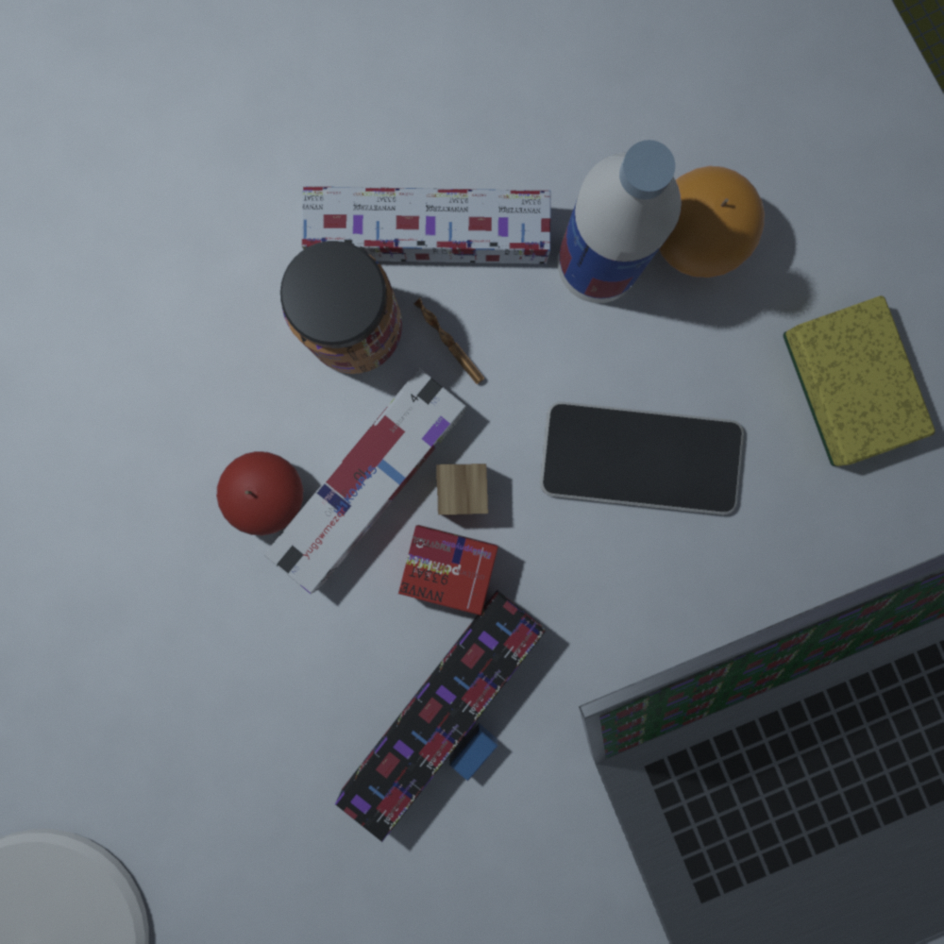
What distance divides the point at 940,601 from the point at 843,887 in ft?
0.79

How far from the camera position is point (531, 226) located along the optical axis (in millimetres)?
649

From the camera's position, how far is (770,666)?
0.56 meters

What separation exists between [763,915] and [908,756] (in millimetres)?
164

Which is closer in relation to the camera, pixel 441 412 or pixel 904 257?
pixel 441 412

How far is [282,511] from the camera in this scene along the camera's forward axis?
62.8 cm

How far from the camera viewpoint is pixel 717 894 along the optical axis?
652 mm

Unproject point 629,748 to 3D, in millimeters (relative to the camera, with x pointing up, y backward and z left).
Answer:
(-208, -646, -118)

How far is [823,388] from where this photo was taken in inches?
25.69

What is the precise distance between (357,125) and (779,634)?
50.0cm

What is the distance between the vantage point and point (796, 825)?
65.4 cm

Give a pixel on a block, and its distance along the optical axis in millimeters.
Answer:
[473,751], 647 millimeters

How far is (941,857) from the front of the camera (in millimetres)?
654

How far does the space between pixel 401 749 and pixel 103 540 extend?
285 mm

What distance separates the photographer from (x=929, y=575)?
482 mm

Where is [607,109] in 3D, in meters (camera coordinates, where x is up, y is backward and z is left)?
(0.291, -0.690, -0.109)

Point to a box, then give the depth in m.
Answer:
(365, 481), 0.641 m
